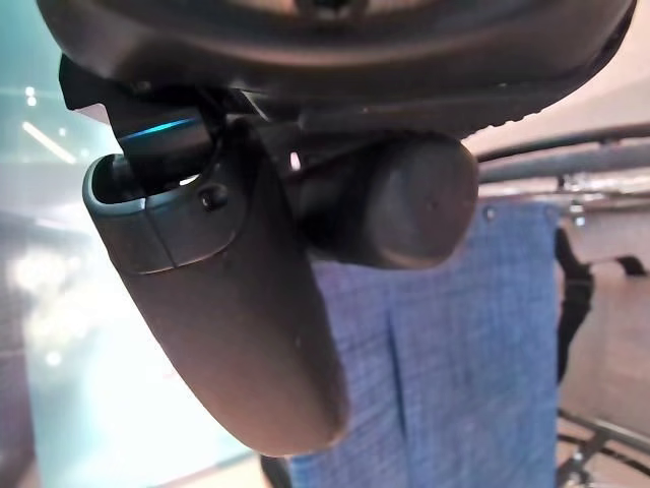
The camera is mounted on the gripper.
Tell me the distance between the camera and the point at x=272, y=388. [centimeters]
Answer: It's 7.8cm away.
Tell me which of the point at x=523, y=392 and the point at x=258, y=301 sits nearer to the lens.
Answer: The point at x=258, y=301 is the nearer one.
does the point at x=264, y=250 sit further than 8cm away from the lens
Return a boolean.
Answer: false
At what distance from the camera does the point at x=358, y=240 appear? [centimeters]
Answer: About 7.3cm.
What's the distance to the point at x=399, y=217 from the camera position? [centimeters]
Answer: About 6.8cm from the camera.
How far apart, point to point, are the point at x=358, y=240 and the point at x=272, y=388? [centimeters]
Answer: Straight line: 4.3cm.
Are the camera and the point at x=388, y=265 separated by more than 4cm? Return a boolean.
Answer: true
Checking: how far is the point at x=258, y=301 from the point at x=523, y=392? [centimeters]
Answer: About 38.6cm, straight-line.
